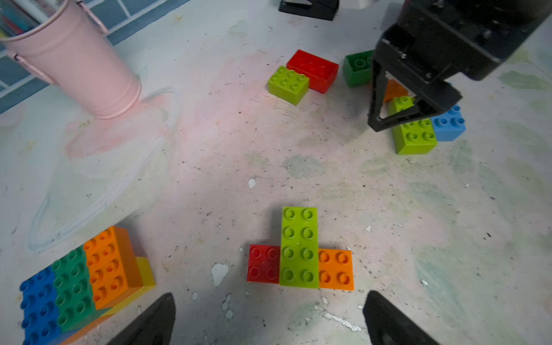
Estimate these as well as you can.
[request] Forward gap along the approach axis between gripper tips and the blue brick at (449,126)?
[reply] Approximately 0.15 meters
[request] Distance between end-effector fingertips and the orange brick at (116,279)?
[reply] Approximately 0.16 meters
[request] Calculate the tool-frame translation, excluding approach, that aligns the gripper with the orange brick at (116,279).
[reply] Left: 0.14 meters / down: 0.06 meters
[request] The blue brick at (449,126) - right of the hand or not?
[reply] Yes
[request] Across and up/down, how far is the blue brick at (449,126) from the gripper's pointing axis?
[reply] Right: 0.19 meters / up: 0.05 meters
